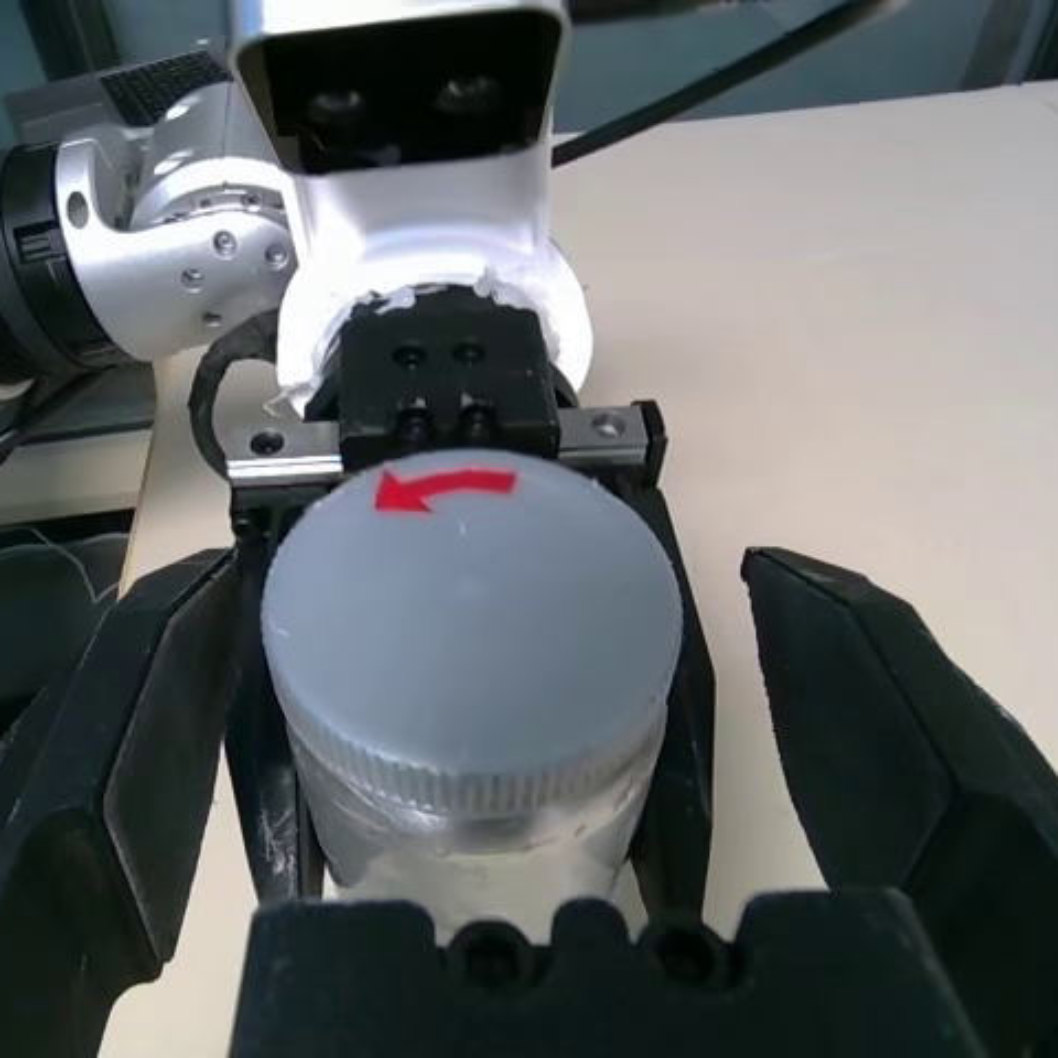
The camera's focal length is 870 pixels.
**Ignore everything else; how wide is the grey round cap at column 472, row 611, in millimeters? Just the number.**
50

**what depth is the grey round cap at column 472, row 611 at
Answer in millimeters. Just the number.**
104

